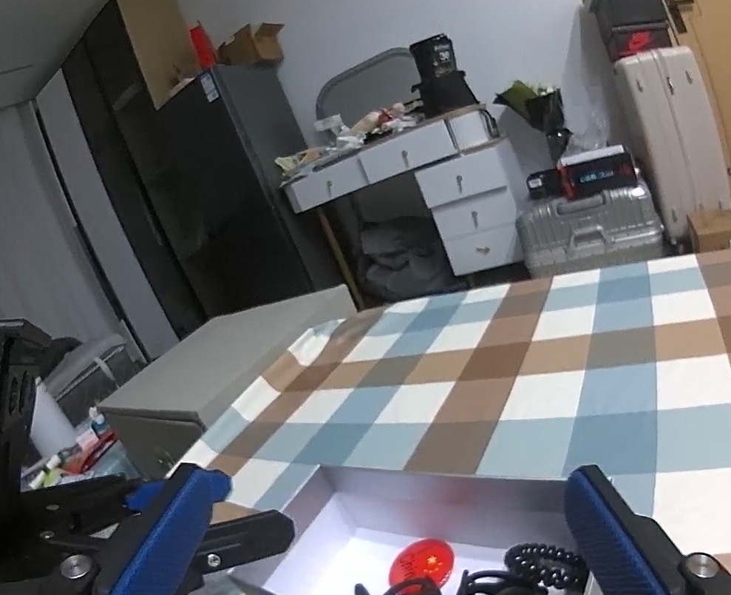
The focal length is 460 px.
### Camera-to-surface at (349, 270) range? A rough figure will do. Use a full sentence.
The range from the camera to the surface at (349, 270) is 2.2 metres.

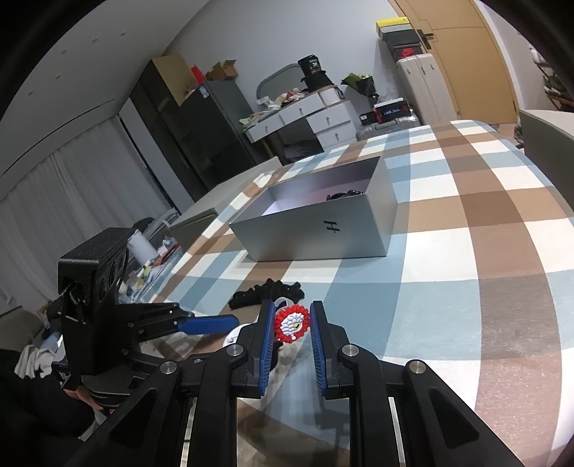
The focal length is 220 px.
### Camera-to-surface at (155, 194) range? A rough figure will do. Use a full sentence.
The range from the camera to the surface at (155, 194) is 2.9 metres.

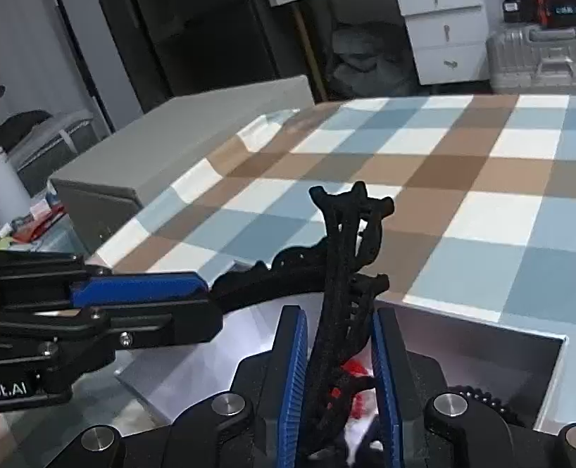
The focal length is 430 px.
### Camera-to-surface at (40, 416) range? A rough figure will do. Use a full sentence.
The range from the camera to the surface at (40, 416) is 0.3 metres.

